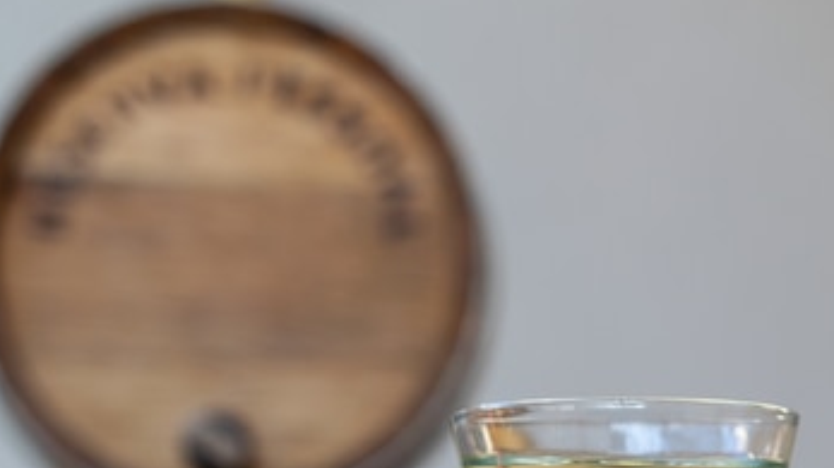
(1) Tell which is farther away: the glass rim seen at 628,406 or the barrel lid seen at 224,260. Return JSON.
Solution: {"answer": "barrel lid"}
